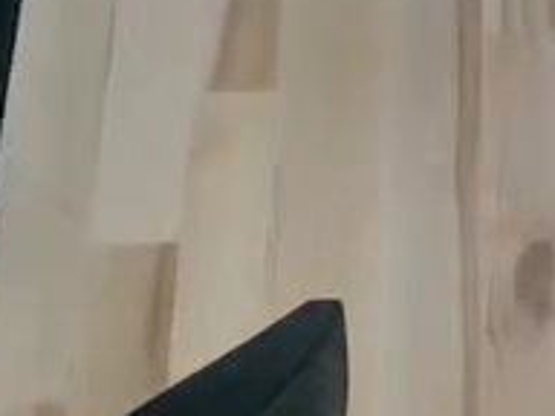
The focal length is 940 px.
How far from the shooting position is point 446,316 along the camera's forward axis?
379 mm

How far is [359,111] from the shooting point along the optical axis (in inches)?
16.39

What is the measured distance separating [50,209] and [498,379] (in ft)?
0.716

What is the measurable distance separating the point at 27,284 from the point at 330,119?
153mm

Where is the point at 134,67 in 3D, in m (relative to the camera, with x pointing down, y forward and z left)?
(-0.066, 0.462, 0.064)

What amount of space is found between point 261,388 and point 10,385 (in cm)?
37.8

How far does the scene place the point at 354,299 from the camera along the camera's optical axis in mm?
395

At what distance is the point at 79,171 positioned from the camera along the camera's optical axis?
0.457 metres

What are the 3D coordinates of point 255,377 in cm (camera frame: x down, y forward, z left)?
(1.5, 8.5, 0.1)

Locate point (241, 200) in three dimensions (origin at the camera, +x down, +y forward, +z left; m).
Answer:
(-0.003, 0.425, 0.014)

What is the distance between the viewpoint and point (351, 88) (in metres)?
0.421

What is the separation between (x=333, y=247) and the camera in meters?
0.404

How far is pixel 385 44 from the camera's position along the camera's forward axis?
42.0cm

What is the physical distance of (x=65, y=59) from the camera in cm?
47.6

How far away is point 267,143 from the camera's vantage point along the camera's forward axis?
0.428 meters

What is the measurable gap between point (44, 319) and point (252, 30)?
15.7cm
